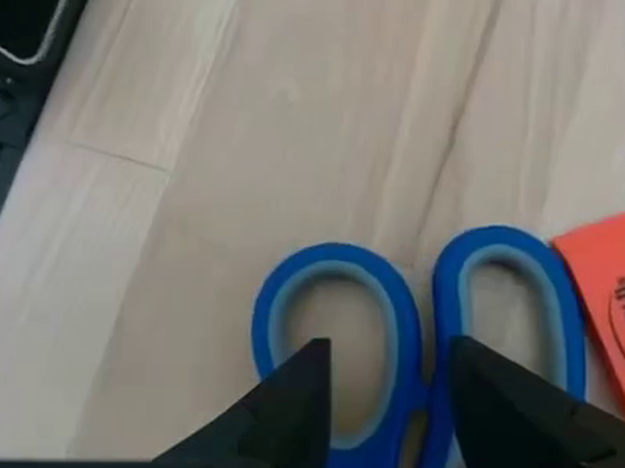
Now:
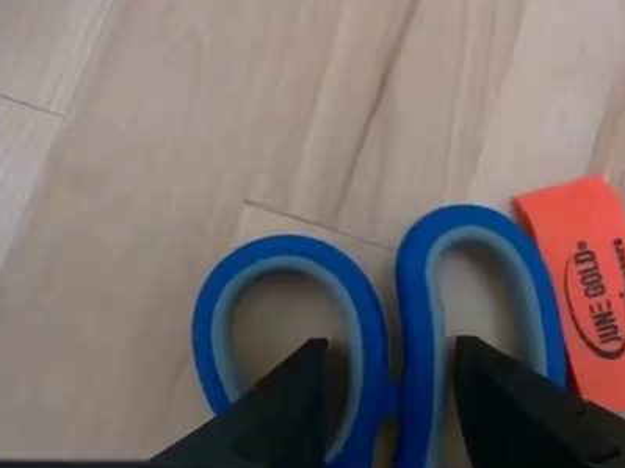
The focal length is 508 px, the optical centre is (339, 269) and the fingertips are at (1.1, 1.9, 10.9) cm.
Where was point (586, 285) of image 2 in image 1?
out of view
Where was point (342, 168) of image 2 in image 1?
[418, 206]
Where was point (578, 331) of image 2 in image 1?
out of view
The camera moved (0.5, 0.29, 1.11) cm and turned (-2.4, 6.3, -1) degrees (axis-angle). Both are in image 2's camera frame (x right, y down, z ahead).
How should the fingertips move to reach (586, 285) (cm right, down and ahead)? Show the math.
In image 1: out of view, so can't triangulate
Depth by eye: about 10.5 cm
Right of the camera = (x - centre x) * depth / focal length = (586 - 339) * 10.5 / 508 = 5.1 cm
Down from the camera = (y - centre y) * depth / focal length = (285 - 269) * 10.5 / 508 = 0.3 cm
Offset = (right, down, depth) - fingertips = (5.1, 0.3, 10.5) - (1.1, 1.9, 10.9) = (4.0, -1.6, -0.4) cm
If I closed now, would that point be between the fingertips? maybe
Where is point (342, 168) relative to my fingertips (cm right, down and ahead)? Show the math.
In image 1: (418, 206)
Lens distortion: small
Corrected for the turn = (418, 206) rotated by (2.4, -6.3, 1) degrees = (363, 186)
Parallax in x = 363 - 342 = 21 px
Pixels from centre = 363 - 339 = 24 px
Depth = (focal length * move right - pixels from centre * move ahead) / parallax = (508 * 0.5 - 24 * 1.11) / 21 = (254 - 26.64) / 21 = 227.36 / 21 = 10.8 cm
Right of the camera = (x - centre x) * depth / focal length = (342 - 339) * 10.8 / 508 = 0.1 cm
Down from the camera = (y - centre y) * depth / focal length = (168 - 269) * 10.8 / 508 = -2.1 cm
Offset = (right, down, depth) - fingertips = (0.1, -2.1, 10.8) - (1.1, 1.9, 10.9) = (-1.0, -4.0, -0.1) cm
If I closed now, would that point be between the fingertips? no
